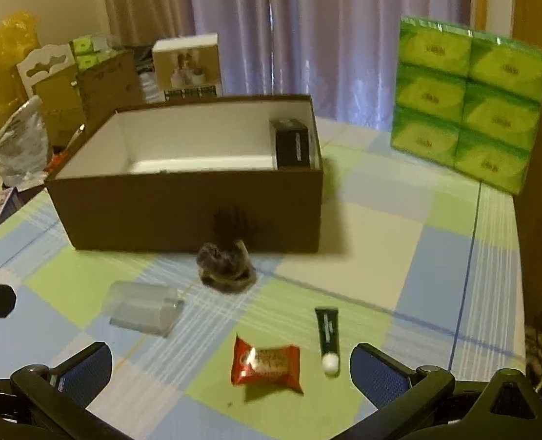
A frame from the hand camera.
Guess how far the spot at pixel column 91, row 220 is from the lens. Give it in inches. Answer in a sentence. From the lens, the spot at pixel column 91, row 220 is about 16.9 inches away.
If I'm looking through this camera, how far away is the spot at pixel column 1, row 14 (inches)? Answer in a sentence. The depth of the spot at pixel column 1, row 14 is 48.4 inches.
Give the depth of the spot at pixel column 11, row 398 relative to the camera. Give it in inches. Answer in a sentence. The distance between the lens and the spot at pixel column 11, row 398 is 2.6 inches.
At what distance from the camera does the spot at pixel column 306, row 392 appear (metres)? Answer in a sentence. From where the picture was taken, the spot at pixel column 306, row 392 is about 0.301 metres away.
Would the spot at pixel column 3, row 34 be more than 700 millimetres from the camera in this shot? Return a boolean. True
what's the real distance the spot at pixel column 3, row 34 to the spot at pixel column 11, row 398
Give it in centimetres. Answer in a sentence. From the spot at pixel column 3, row 34 to the spot at pixel column 11, row 398 it is 185.4 centimetres.
